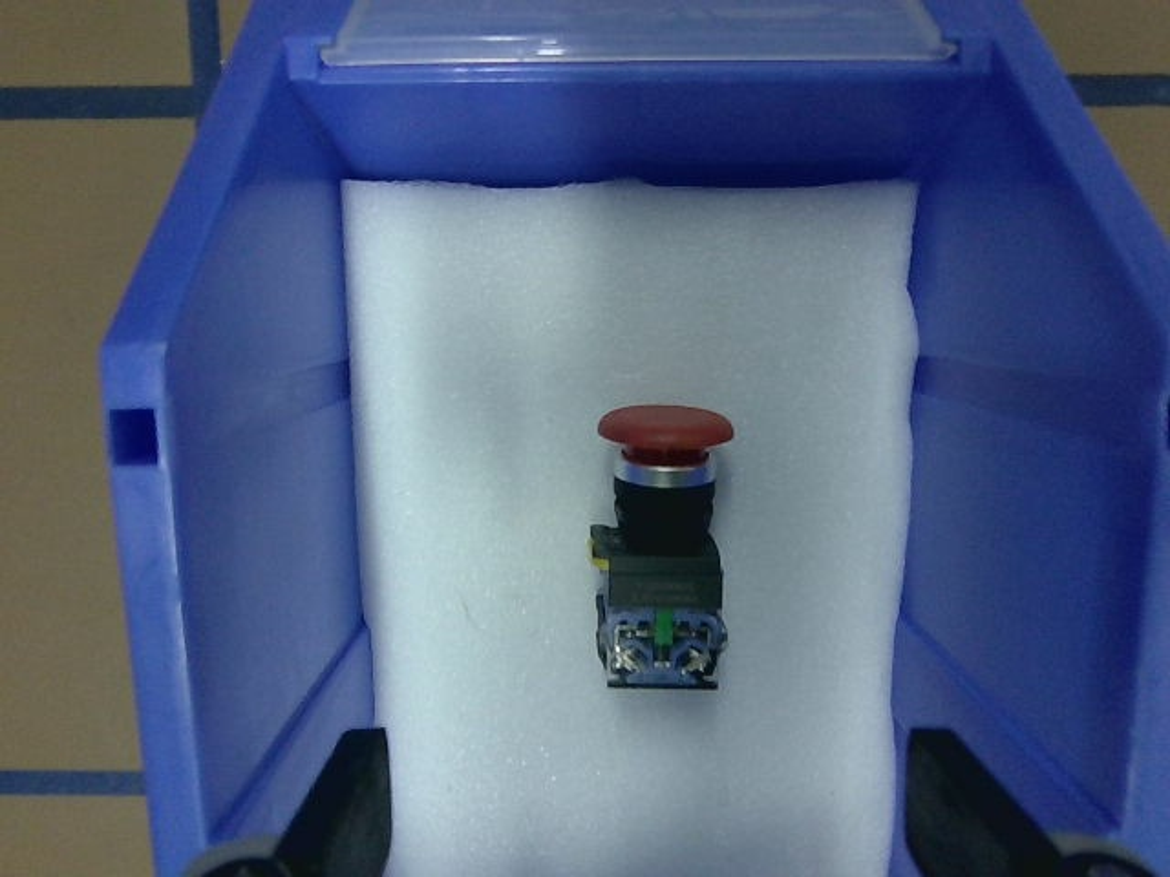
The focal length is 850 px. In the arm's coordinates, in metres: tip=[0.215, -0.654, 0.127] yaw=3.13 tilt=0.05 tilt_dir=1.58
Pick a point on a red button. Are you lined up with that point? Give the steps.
Red button: pixel (664, 550)
Spot straight below the gripper: (633, 598)
Offset right in the image ≈ 0.009 m
Offset up in the image ≈ 0.013 m
Image right, in the arm's axes = (cos(yaw), sin(yaw)) = (cos(3.13), sin(3.13)) = (-1.000, 0.012)
Image up, in the arm's axes = (-sin(yaw), cos(yaw)) = (-0.012, -1.000)
Move = offset right × image right + offset up × image up = 0.009 × (-1.000, 0.012) + 0.013 × (-0.012, -1.000) = (-0.009, -0.013) m
Target = tip + move = (0.215, -0.654) + (-0.009, -0.013) = (0.206, -0.667) m
Distance to move = √((-0.009)² + (-0.013)²) = 0.016 m
Lined up (within 0.02 m)? 0.016 < 0.02, so yes
